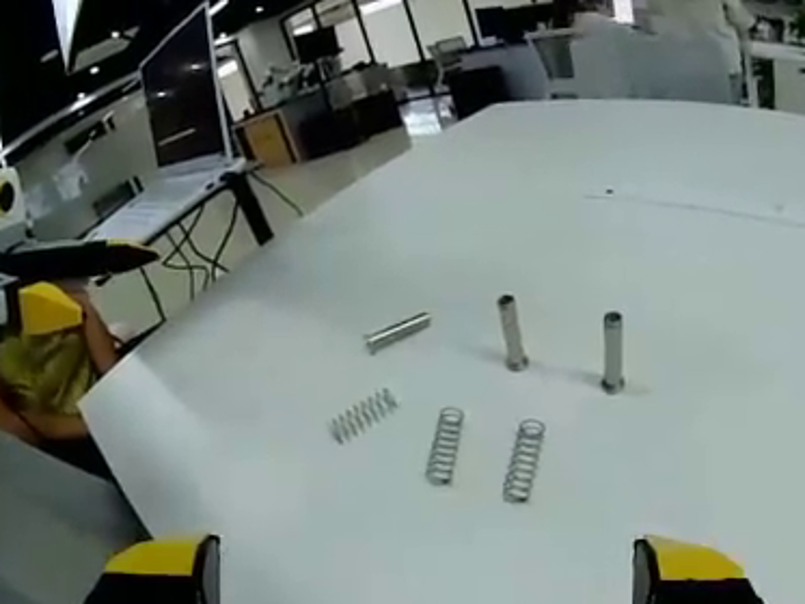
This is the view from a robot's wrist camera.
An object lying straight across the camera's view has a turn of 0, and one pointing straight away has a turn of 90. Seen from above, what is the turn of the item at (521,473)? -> Roughly 68 deg.
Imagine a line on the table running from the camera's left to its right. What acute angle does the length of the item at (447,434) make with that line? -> Roughly 75 deg.
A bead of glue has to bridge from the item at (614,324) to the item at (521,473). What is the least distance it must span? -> Roughly 51mm.
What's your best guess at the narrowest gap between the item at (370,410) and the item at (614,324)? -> Roughly 149mm.
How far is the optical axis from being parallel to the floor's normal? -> Roughly 59 deg.
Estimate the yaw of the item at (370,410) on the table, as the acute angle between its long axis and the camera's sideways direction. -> Roughly 35 deg.
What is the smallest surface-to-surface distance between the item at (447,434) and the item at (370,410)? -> Roughly 40mm.
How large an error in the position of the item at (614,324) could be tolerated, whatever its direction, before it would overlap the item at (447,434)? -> Roughly 98mm.
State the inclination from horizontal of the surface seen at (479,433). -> Roughly 0 deg.
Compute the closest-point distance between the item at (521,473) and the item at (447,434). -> Roughly 34mm.
